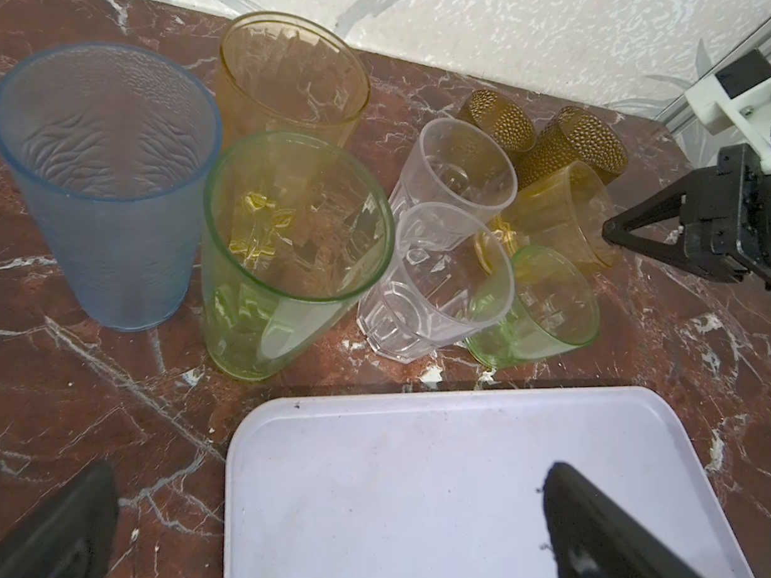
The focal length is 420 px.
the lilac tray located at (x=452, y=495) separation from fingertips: 22.4 cm
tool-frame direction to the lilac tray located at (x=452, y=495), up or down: down
